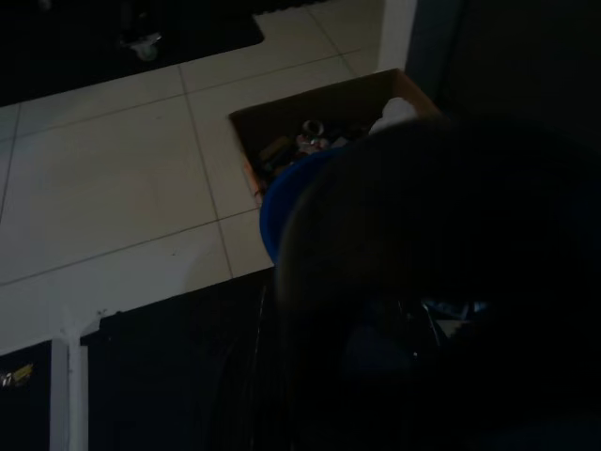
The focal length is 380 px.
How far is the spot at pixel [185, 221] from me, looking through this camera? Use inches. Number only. 36.7
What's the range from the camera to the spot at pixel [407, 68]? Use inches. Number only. 36.5
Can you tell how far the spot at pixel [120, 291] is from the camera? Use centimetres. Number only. 83.5
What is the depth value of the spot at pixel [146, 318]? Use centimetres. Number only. 78.7
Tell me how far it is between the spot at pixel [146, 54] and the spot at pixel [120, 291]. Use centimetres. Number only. 88.8
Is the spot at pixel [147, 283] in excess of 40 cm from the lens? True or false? True.
